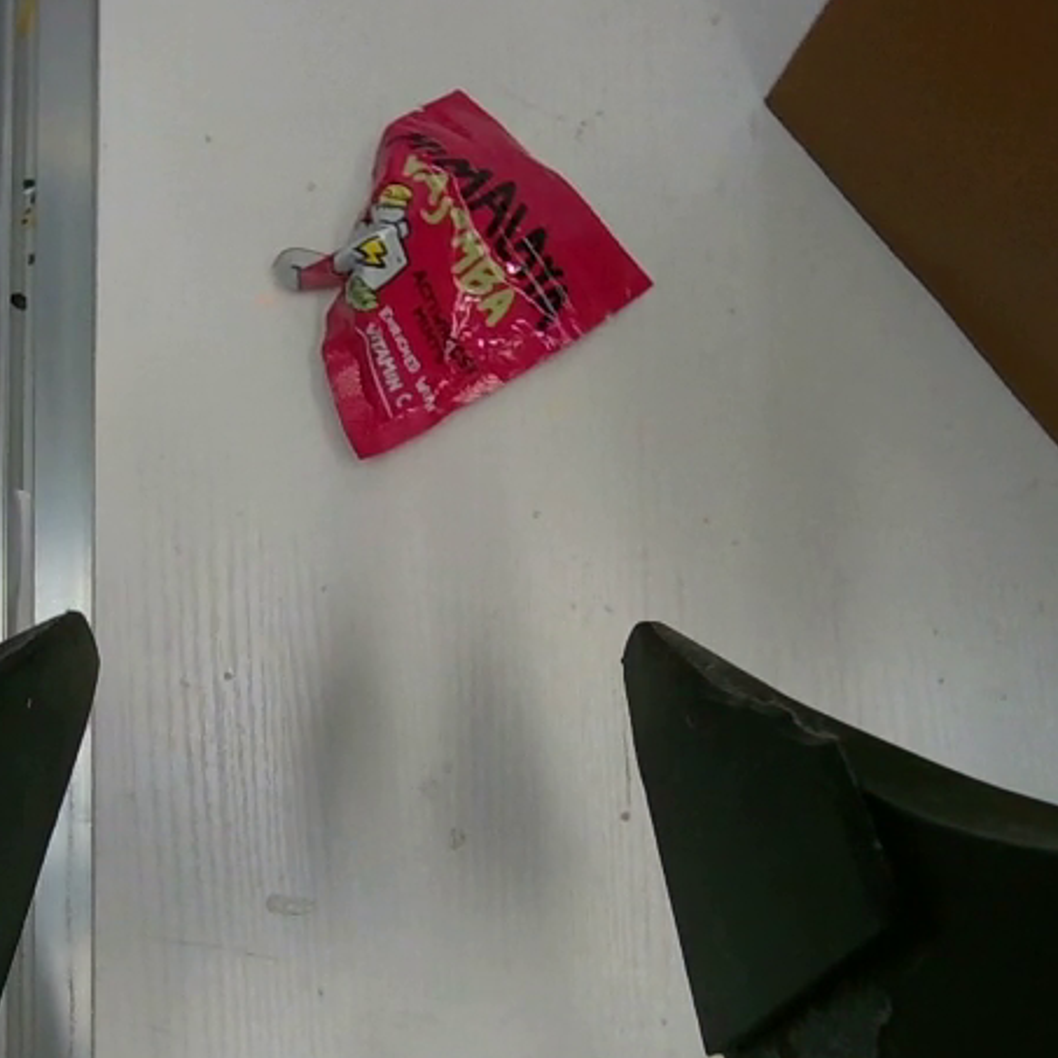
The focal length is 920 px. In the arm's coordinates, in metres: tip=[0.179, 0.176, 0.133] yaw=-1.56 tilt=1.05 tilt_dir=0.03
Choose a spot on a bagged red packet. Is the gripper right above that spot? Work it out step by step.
Bagged red packet: pixel (475, 269)
Spot straight below the gripper: (383, 663)
Offset right in the image ≈ 0.025 m
Offset up in the image ≈ 0.114 m
Image right, in the arm's axes = (cos(yaw), sin(yaw)) = (cos(-1.56), sin(-1.56)) = (0.011, -1.000)
Image up, in the arm's axes = (-sin(yaw), cos(yaw)) = (1.000, 0.011)
Move = offset right * image right + offset up * image up = 0.025 * (0.011, -1.000) + 0.114 * (1.000, 0.011) = (0.114, -0.024) m
Goal = tip + move = (0.179, 0.176) + (0.114, -0.024) = (0.293, 0.152) m
Length of the move = sqrt(0.114^2 + (-0.024)^2) = 0.116 m
Lined up (within 0.02 m)? 0.116 >= 0.02, so no
